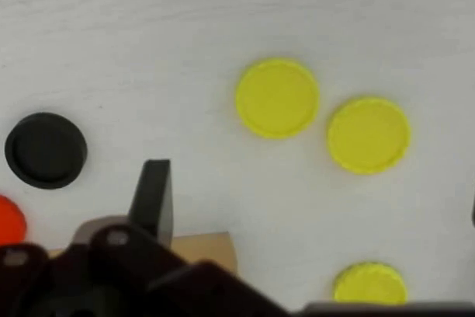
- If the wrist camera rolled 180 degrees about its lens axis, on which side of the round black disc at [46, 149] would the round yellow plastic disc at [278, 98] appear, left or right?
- Left
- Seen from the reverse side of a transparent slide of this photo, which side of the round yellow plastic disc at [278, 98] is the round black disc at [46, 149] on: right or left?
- Right
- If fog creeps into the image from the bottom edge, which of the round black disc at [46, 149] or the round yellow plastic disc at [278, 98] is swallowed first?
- The round black disc
